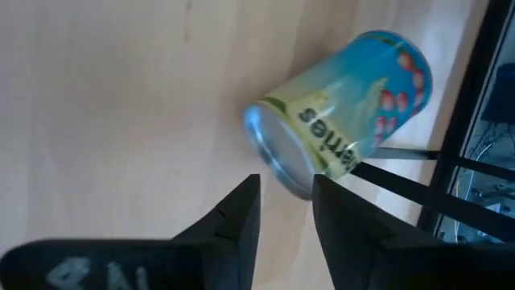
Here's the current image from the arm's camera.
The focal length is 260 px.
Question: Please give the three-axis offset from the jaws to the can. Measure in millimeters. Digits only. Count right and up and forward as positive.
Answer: [18, 23, 19]

